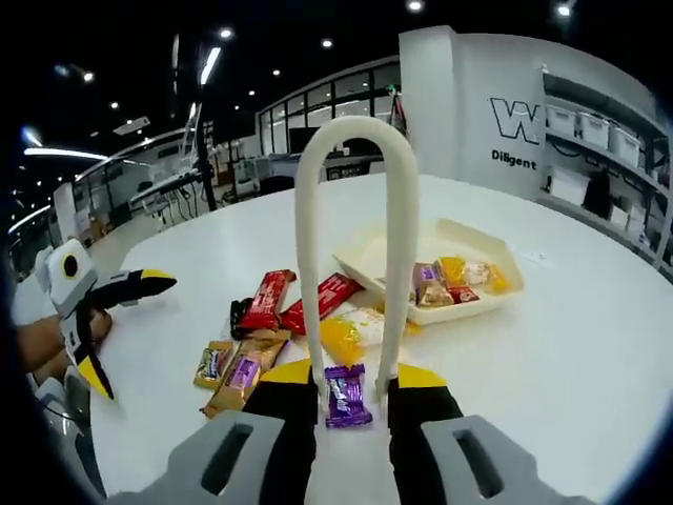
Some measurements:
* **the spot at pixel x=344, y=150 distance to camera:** 81.4 inches
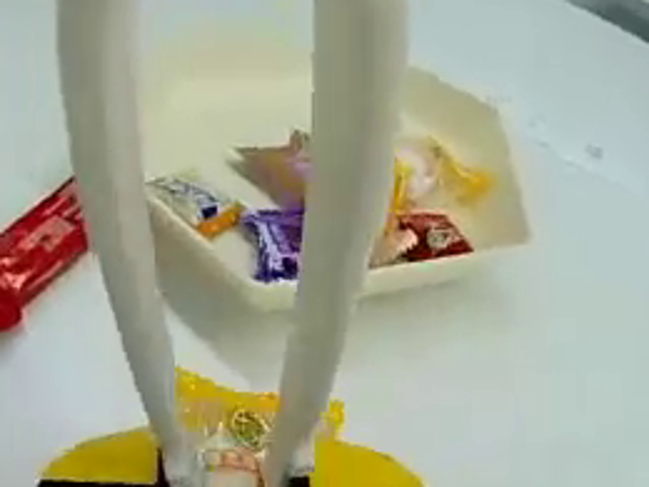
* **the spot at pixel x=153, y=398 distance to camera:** 2.9 inches
